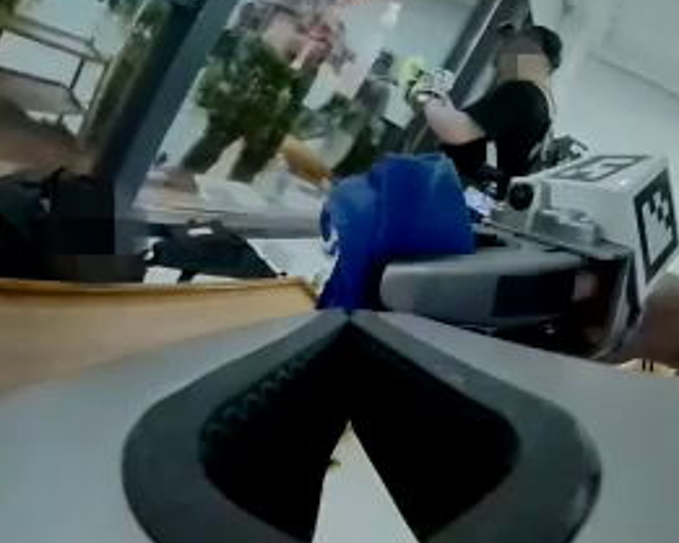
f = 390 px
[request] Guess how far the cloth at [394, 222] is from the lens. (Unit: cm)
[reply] Maybe 17.6 centimeters.
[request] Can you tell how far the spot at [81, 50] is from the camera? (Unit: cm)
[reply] The depth is 65.6 centimeters.
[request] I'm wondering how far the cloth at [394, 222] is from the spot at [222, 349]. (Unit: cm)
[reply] Just about 10.7 centimeters.
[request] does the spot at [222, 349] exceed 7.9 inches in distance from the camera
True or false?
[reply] False.
